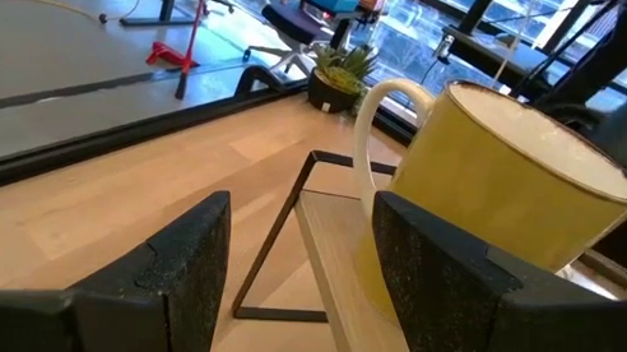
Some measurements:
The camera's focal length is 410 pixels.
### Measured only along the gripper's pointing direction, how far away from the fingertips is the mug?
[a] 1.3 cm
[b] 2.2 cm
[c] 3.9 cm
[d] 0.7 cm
[c] 3.9 cm

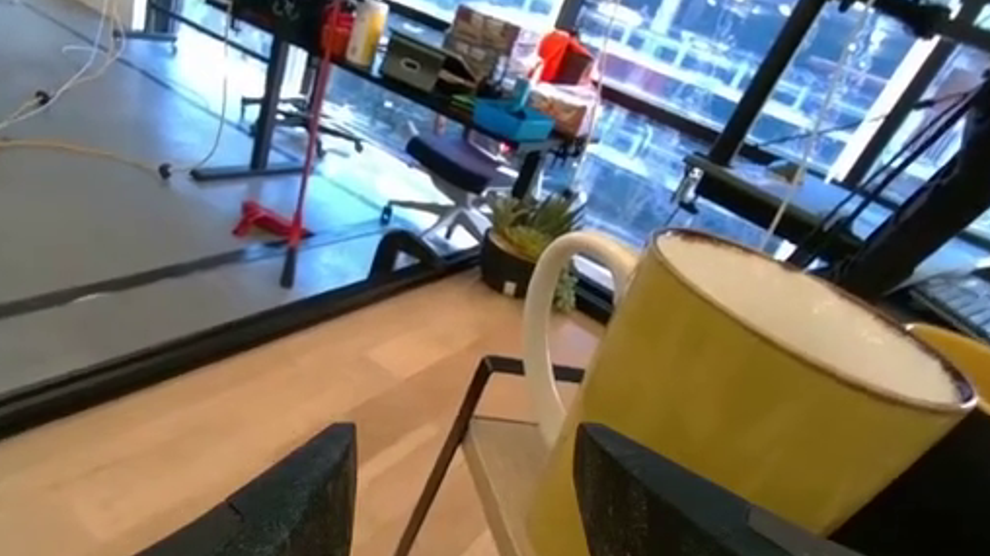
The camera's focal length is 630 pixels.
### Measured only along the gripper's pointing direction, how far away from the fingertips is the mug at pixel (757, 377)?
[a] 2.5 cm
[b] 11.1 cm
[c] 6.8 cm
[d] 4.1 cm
[d] 4.1 cm

